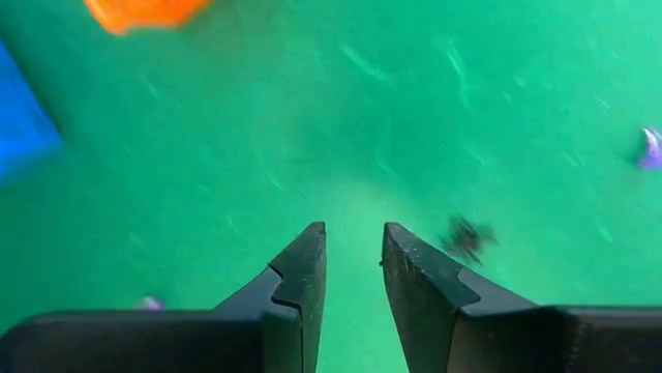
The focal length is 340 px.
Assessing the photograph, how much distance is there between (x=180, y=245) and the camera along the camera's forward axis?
25.5 cm

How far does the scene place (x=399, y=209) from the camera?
0.224 m

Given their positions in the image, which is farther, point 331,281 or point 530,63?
point 331,281

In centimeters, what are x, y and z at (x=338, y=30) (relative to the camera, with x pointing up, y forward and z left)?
(9.6, 20.9, -0.6)

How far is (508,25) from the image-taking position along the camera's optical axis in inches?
7.65

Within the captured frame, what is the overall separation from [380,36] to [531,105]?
10.0 centimetres

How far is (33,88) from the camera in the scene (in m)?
0.248

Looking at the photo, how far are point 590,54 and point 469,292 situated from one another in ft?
0.656

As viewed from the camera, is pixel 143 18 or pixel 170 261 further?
pixel 170 261

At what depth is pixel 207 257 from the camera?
25.3 centimetres

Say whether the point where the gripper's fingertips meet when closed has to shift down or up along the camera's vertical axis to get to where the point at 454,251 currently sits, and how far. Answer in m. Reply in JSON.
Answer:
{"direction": "down", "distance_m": 0.025}

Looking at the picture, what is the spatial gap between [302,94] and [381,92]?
0.051 m

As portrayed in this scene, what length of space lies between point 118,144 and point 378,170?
190 millimetres

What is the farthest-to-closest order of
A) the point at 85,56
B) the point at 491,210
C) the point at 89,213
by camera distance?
the point at 89,213
the point at 85,56
the point at 491,210

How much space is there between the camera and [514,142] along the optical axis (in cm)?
20.6

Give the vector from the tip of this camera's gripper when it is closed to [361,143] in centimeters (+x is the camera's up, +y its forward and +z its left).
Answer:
(4.5, 11.1, -1.0)

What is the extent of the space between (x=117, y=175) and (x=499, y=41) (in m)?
0.275

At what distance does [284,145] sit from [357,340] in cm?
15.0

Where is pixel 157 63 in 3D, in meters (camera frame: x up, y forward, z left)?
(0.083, 0.231, 0.118)

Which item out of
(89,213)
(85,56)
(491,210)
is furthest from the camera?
(89,213)

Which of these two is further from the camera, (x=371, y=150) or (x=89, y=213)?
(x=89, y=213)

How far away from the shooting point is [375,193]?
225 mm

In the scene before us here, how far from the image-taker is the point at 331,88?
0.710 ft

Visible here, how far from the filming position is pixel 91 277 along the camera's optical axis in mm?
273

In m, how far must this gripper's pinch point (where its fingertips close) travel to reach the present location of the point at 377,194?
0.118

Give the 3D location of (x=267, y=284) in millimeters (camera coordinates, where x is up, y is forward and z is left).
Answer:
(-20, 67, 12)

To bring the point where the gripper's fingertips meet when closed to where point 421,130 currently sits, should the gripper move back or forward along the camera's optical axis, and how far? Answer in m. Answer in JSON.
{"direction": "forward", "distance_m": 0.104}
